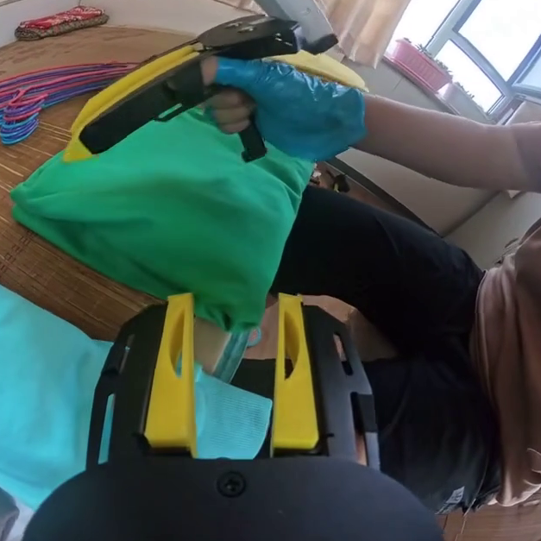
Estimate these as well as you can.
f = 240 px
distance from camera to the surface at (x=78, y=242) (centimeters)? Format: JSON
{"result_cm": 18.0}

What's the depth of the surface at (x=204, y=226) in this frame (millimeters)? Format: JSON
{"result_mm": 220}

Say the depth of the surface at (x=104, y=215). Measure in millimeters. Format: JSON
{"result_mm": 183}

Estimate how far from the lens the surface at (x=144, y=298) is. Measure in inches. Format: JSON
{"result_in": 7.7}

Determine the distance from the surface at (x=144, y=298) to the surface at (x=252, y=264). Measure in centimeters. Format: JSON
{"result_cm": 10.2}

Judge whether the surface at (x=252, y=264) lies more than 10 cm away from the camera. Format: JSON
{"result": true}

